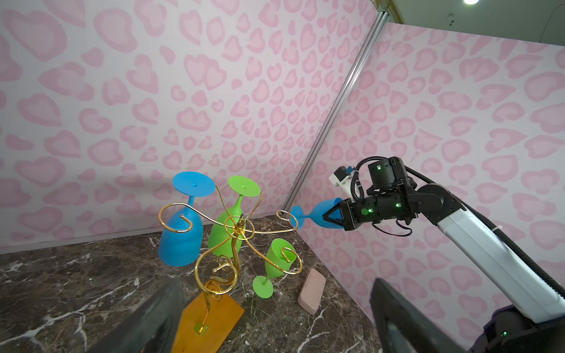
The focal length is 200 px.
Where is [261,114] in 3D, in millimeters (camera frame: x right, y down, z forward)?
(-48, -213, 728)

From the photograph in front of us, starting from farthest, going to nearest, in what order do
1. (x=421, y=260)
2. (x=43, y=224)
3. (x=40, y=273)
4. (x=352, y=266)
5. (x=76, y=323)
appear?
(x=352, y=266) → (x=421, y=260) → (x=43, y=224) → (x=40, y=273) → (x=76, y=323)

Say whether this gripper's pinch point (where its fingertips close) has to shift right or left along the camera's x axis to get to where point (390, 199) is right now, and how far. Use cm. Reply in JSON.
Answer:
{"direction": "right", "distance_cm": 25.6}

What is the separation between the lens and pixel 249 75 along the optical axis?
2.051 feet

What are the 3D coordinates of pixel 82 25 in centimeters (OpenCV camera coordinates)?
(-36.6, -27.1, 37.7)

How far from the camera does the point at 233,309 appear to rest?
1.771 feet

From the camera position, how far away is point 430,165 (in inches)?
27.42

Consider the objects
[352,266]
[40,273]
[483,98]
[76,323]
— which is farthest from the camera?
[352,266]

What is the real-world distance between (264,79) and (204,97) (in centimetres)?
20.8

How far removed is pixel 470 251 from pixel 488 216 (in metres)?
0.39

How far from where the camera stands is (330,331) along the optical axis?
632mm

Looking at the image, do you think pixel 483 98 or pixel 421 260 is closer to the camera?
pixel 483 98

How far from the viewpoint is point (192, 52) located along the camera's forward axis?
0.51m

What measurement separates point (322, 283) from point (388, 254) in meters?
0.28

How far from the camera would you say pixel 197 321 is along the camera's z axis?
48.3 cm

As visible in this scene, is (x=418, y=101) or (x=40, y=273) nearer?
(x=40, y=273)

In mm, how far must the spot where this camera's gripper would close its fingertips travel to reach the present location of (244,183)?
365

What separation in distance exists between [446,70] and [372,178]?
0.53 meters

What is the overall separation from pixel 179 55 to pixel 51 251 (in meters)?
0.56

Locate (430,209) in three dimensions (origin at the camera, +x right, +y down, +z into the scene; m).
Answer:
(0.296, 0.058, 0.374)

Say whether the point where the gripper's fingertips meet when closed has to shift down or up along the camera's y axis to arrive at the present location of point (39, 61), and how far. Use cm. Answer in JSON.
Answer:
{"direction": "up", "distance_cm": 25.1}

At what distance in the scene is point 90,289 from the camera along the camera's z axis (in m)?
0.46

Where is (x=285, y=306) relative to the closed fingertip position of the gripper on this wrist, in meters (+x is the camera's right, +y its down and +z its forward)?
(0.034, 0.340, 0.542)

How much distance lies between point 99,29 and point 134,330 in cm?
54.9

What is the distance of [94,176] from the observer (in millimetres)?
512

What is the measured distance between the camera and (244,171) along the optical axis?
81.8 centimetres
